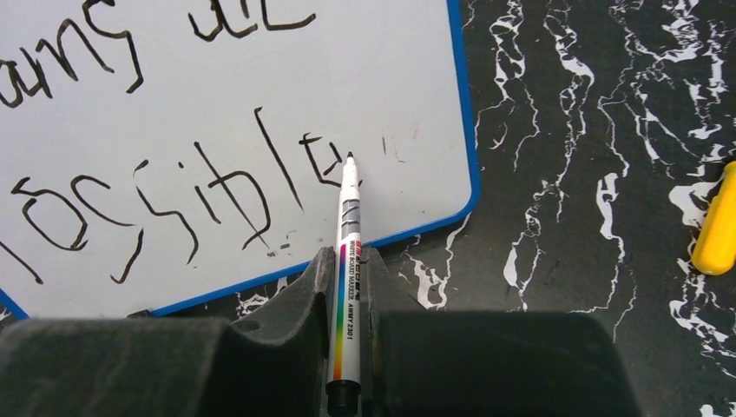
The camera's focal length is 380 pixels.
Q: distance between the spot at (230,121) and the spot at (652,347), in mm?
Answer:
272 mm
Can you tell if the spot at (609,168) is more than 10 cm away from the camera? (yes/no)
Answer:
Yes
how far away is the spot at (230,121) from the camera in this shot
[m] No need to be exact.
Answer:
0.20 m
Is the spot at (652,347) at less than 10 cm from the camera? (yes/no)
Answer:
No
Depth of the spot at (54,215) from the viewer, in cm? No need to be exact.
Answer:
21 cm
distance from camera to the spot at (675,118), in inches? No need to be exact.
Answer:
11 in
